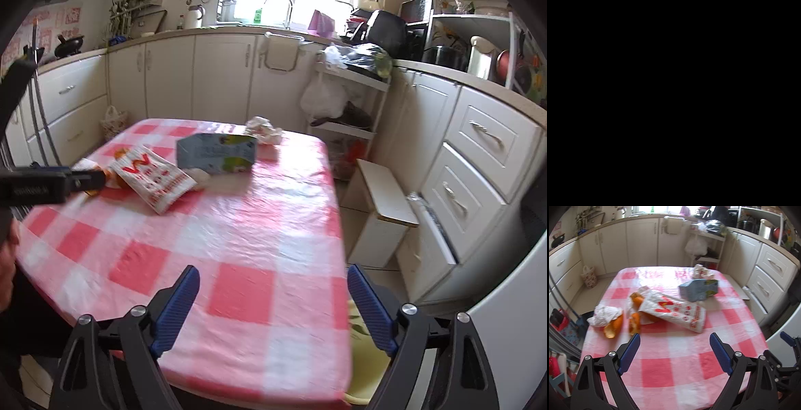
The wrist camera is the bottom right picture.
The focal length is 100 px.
In the actual world, the crumpled white tissue at pixel (605, 314) is how far from the red-checked table at pixel (671, 356)? A rough figure will do. Reply in plain English.
The real-world distance between the crumpled white tissue at pixel (605, 314) and the red-checked table at pixel (671, 356) is approximately 17 centimeters.

What's the distance from my viewpoint to the spot at (687, 338)? A rough figure will do. Reply in plain English.
Looking through the camera, the spot at (687, 338) is about 20 centimeters away.

Now find how far the crumpled wrapper at pixel (702, 270) is from the spot at (671, 371). A rough figure will do. Reply in plain English.
Between the spot at (671, 371) and the crumpled wrapper at pixel (702, 270), the distance is 36 centimeters.

How distant is the blue carton at pixel (699, 289) from the spot at (612, 267)? A rough figure will do. Reply in plain English.
The blue carton at pixel (699, 289) lies at a distance from the spot at (612, 267) of about 126 centimeters.

